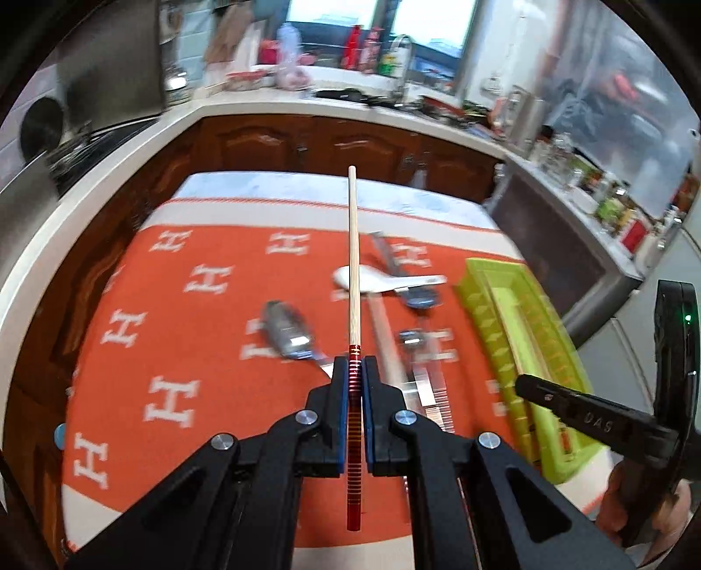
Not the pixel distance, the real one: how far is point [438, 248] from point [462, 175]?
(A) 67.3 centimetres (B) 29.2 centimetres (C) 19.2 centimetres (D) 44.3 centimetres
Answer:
A
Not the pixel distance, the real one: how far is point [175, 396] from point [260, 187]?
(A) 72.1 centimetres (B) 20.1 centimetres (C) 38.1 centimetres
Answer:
C
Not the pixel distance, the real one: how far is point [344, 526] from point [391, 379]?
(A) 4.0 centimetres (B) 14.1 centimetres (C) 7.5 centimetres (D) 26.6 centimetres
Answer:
B
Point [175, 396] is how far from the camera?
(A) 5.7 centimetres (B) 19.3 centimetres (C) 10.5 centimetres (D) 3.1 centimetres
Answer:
B
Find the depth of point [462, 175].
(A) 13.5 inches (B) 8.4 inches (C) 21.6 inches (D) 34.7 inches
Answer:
D
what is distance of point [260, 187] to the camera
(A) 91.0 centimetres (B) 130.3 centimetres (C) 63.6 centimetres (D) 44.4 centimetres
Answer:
D
